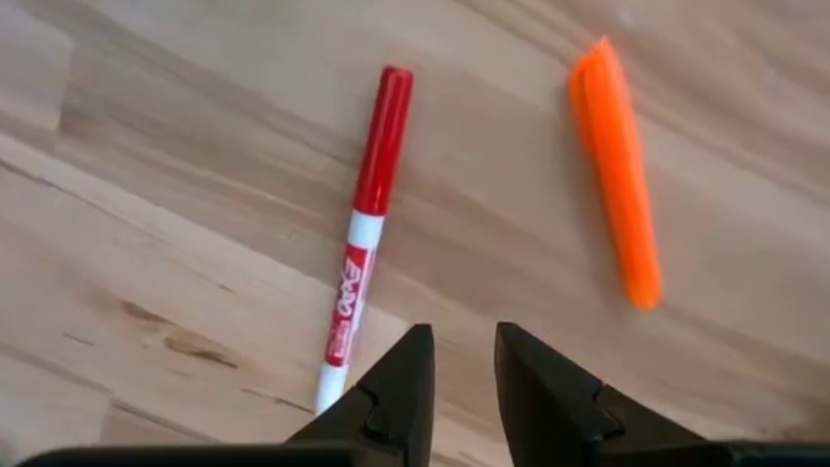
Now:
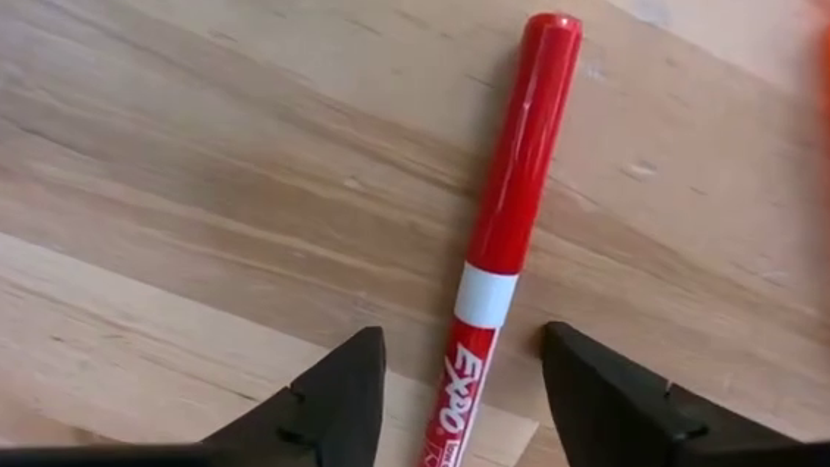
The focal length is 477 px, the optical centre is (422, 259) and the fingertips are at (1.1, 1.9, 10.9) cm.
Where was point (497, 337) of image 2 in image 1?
[370, 253]
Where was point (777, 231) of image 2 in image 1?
[552, 205]
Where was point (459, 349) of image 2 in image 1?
[347, 261]
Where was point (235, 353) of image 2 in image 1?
[224, 258]
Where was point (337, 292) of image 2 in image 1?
[281, 224]
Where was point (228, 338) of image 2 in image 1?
[220, 249]
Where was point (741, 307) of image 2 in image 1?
[534, 249]
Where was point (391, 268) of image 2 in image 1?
[310, 210]
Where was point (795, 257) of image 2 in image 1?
[565, 220]
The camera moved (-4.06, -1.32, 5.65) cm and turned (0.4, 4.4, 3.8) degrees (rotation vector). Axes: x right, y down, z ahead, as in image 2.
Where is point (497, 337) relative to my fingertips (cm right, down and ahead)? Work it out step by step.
Match in image 1: (370, 253)
Lens distortion: small
Corrected for the turn = (370, 253) rotated by (-0.4, -4.4, -3.8) degrees = (332, 261)
Parallax in x = 332 - 497 = -165 px
Pixels from centre = 332 - 422 = -90 px
Depth = (focal length * move right - pixels from centre * move ahead) / parallax = (477 * (-4.06) - (-90) * 5.65) / (-165) = (-1936.62 - (-508.5)) / (-165) = -1428.12 / (-165) = 8.7 cm
Right of the camera = (x - centre x) * depth / focal length = (497 - 422) * 8.7 / 477 = 1.4 cm
Down from the camera = (y - centre y) * depth / focal length = (337 - 259) * 8.7 / 477 = 1.4 cm
Offset = (right, down, depth) - fingertips = (1.4, 1.4, 8.7) - (1.1, 1.9, 10.9) = (0.3, -0.5, -2.2) cm
Would closing now pinch that exact spot? maybe
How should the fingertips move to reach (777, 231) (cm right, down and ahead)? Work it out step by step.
Match in image 1: (552, 205)
Lens distortion: small
Corrected for the turn = (552, 205) rotated by (-0.4, -4.4, -3.8) degrees = (510, 202)
Parallax in x = 510 - 777 = -267 px
Pixels from centre = 510 - 422 = 88 px
Depth = (focal length * move right - pixels from centre * move ahead) / parallax = (477 * (-4.06) - 88 * 5.65) / (-267) = (-1936.62 - 497.2) / (-267) = -2433.82 / (-267) = 9.1 cm
Right of the camera = (x - centre x) * depth / focal length = (777 - 422) * 9.1 / 477 = 6.8 cm
Down from the camera = (y - centre y) * depth / focal length = (231 - 259) * 9.1 / 477 = -0.5 cm
Offset = (right, down, depth) - fingertips = (6.8, -0.5, 9.1) - (1.1, 1.9, 10.9) = (5.7, -2.4, -1.8) cm
Would closing now pinch that exact spot? no
